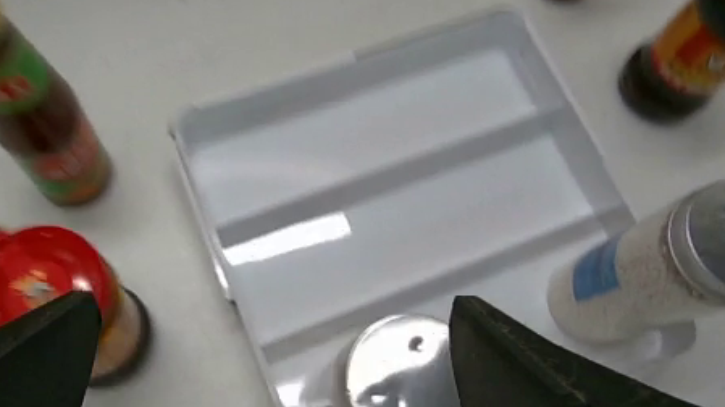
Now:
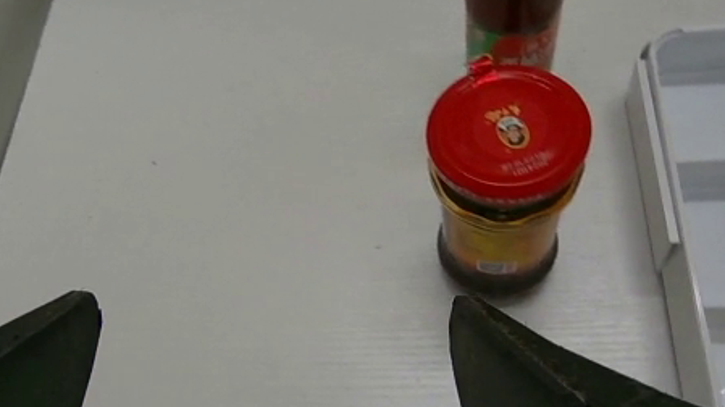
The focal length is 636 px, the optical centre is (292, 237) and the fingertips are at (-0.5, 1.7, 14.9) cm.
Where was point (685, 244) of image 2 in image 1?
[237, 299]
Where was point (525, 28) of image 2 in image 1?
[57, 144]
